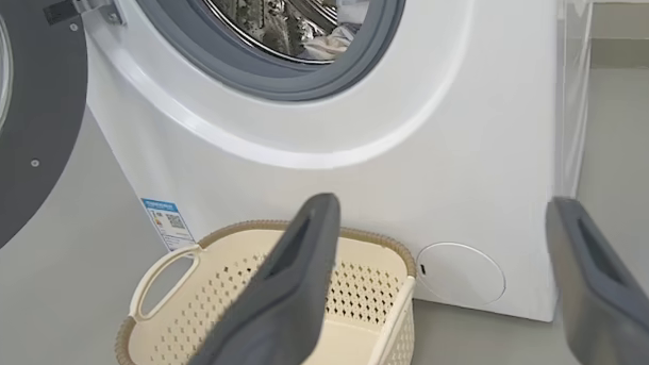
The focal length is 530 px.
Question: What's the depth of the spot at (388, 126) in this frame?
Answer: 0.523 meters

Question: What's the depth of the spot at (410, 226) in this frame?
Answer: 0.572 meters

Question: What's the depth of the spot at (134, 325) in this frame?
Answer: 0.592 meters

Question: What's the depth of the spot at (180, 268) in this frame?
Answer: 0.817 meters

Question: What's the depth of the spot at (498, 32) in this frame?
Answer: 0.394 meters

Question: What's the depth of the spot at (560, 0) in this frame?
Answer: 0.365 meters

